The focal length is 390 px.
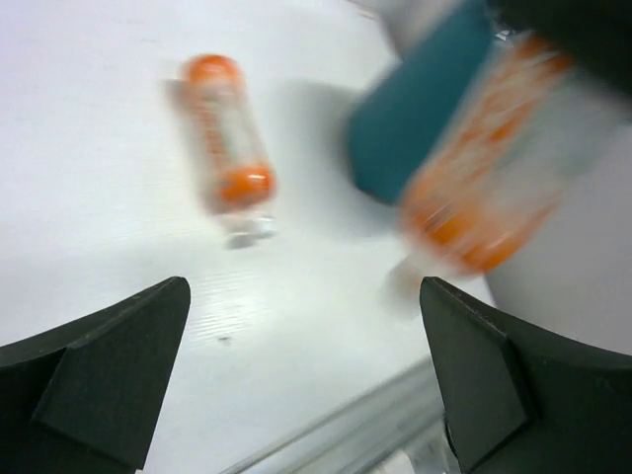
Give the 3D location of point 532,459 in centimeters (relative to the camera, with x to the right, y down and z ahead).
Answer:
(4.3, 4.4, 7.6)

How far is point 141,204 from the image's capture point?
1.298 ft

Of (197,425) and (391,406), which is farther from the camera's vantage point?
(391,406)

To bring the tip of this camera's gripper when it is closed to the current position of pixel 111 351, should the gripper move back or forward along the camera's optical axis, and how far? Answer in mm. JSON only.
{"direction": "back", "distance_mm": 56}

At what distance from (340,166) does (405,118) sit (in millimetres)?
143

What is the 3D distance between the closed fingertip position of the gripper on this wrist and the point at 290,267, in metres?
0.34

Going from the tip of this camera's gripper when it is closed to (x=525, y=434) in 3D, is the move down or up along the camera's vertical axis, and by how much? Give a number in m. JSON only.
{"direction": "down", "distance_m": 0.022}

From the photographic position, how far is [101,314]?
10.3 cm

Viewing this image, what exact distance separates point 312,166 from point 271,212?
0.12 metres

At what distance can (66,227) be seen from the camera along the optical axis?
346 mm

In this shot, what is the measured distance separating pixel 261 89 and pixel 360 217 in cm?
24.0

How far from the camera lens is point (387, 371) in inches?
20.64

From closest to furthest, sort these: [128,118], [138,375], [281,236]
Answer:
[138,375] → [128,118] → [281,236]

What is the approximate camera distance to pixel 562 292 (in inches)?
27.67

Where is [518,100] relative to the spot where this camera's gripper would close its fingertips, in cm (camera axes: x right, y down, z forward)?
(10.0, -8.3, 2.9)

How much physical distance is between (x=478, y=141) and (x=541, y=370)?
15.4cm

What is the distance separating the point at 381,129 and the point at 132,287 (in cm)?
36.7

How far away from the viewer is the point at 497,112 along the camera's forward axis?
0.19 meters

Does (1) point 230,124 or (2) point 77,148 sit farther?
(1) point 230,124

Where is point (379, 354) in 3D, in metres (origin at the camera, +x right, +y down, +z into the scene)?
(0.083, 0.152, 0.526)

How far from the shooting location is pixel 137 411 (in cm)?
10.8

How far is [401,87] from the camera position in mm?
498

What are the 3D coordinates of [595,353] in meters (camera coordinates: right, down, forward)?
(0.055, 0.022, 0.076)

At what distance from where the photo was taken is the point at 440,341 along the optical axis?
0.13 meters

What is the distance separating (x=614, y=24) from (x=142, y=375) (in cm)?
21.3

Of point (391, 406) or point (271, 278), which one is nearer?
point (271, 278)

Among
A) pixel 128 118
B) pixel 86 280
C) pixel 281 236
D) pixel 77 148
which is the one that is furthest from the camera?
pixel 281 236
